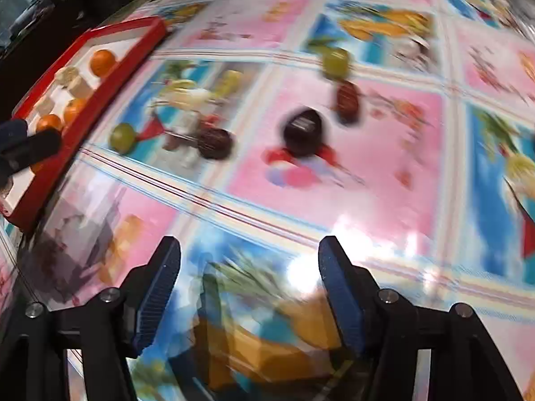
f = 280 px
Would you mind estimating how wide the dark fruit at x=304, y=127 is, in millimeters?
24

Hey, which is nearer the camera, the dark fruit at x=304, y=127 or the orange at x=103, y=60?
dark fruit

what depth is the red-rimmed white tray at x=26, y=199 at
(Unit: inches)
7.6

